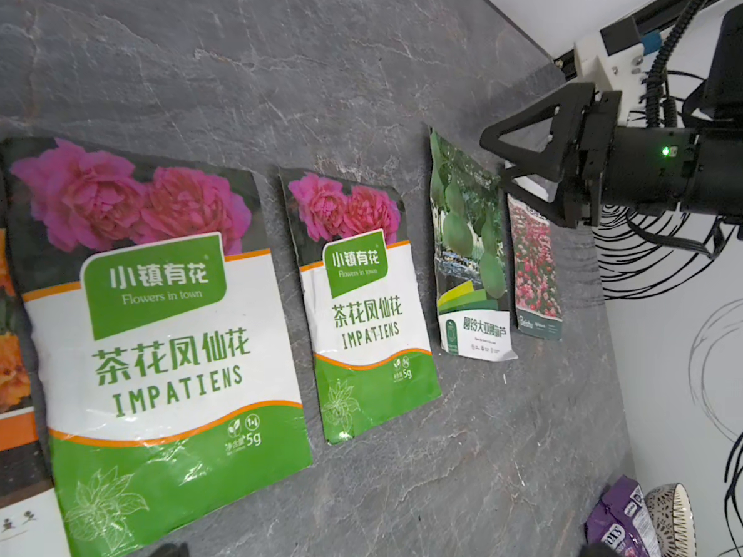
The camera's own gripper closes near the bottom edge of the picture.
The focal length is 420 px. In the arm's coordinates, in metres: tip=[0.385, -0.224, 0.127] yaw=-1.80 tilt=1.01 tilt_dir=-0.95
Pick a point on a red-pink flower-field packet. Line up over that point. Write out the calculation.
Red-pink flower-field packet: at (144, 274)
Spot straight below the gripper: (176, 493)
Error right in the picture ≈ -0.023 m
Error up in the picture ≈ 0.083 m
Picture right, in the arm's axes = (cos(yaw), sin(yaw)) = (cos(-1.80), sin(-1.80)) = (-0.227, -0.974)
Picture up, in the arm's axes = (-sin(yaw), cos(yaw)) = (0.974, -0.227)
Move = error right * picture right + error up * picture up = -0.023 * (-0.227, -0.974) + 0.083 * (0.974, -0.227) = (0.086, 0.004) m
Goal = tip + move = (0.385, -0.224) + (0.086, 0.004) = (0.471, -0.220) m
Length of the move = sqrt(0.086^2 + 0.004^2) = 0.086 m
Lined up before moving (within 0.02 m)? 0.086 >= 0.02, so no
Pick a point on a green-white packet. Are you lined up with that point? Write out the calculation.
Green-white packet: at (374, 363)
Spot straight below the gripper: (176, 493)
Error right in the picture ≈ 0.111 m
Error up in the picture ≈ 0.060 m
Picture right, in the arm's axes = (cos(yaw), sin(yaw)) = (cos(-1.80), sin(-1.80)) = (-0.227, -0.974)
Picture up, in the arm's axes = (-sin(yaw), cos(yaw)) = (0.974, -0.227)
Move = error right * picture right + error up * picture up = 0.111 * (-0.227, -0.974) + 0.060 * (0.974, -0.227) = (0.033, -0.122) m
Goal = tip + move = (0.385, -0.224) + (0.033, -0.122) = (0.418, -0.346) m
Length of the move = sqrt(0.033^2 + (-0.122)^2) = 0.126 m
Lined up (within 0.02 m)? 0.126 >= 0.02, so no
